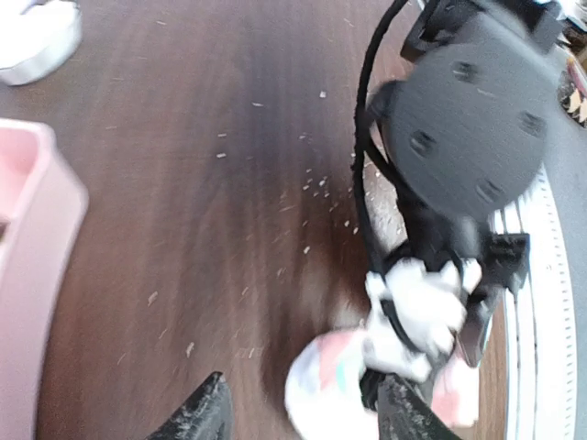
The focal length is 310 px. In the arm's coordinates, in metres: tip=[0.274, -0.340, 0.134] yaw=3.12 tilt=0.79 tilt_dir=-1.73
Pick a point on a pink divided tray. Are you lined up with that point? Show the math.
Pink divided tray: pixel (43, 197)
Going straight down, the gripper lands at: (281, 361)
Offset right in the image ≈ -0.168 m
Offset up in the image ≈ 0.091 m
Image right, in the arm's axes = (cos(yaw), sin(yaw)) = (cos(3.12), sin(3.12)) = (-1.000, 0.022)
Image up, in the arm's axes = (-sin(yaw), cos(yaw)) = (-0.022, -1.000)
Move = offset right · image right + offset up · image up = -0.168 · (-1.000, 0.022) + 0.091 · (-0.022, -1.000) = (0.166, -0.095) m
New position = tip + move = (0.274, -0.340) + (0.166, -0.095) = (0.440, -0.435) m
Distance to move = √(0.166² + (-0.095)²) = 0.191 m
Lined up (within 0.02 m)? 0.191 ≥ 0.02, so no
